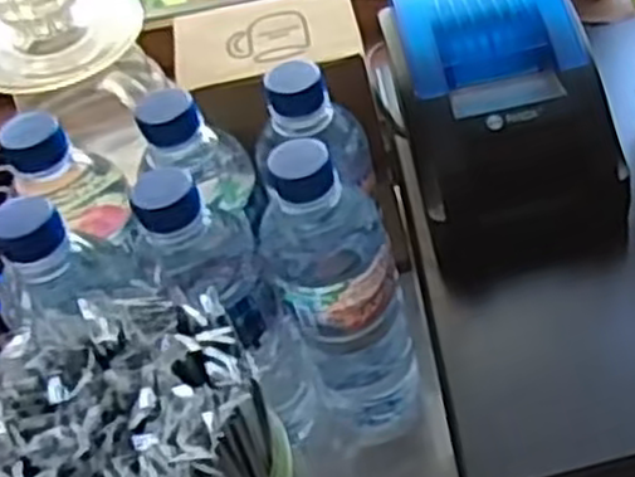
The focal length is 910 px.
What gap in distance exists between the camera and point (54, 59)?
1.926 feet

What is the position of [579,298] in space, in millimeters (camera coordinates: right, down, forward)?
(162, 38, 555)

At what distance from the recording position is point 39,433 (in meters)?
0.422

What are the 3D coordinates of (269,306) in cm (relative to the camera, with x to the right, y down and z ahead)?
(-2.5, 3.8, 53.8)

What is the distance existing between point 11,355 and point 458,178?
0.250 metres

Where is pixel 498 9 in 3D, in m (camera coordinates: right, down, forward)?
(0.113, -0.145, 0.564)

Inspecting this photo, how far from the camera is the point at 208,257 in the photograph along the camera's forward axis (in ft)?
1.643

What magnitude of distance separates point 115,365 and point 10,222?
0.096 m

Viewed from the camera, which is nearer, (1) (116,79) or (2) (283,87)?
(2) (283,87)

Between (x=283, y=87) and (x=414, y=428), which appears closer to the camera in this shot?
(x=283, y=87)

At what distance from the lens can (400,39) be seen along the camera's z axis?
23.15 inches

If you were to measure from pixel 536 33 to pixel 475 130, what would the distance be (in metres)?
0.082

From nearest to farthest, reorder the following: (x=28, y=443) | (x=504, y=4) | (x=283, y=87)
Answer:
(x=28, y=443) < (x=283, y=87) < (x=504, y=4)

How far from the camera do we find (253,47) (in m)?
0.588

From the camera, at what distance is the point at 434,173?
0.539m

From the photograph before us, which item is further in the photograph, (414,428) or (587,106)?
(414,428)

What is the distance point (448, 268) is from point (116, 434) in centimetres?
23.9

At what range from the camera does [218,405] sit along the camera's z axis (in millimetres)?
400

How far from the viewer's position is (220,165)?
1.800ft

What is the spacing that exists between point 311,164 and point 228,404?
128 millimetres

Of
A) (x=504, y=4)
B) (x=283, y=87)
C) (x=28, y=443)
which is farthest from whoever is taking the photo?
(x=504, y=4)

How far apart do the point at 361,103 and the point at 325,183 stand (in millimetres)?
116

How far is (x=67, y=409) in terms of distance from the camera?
42.2cm
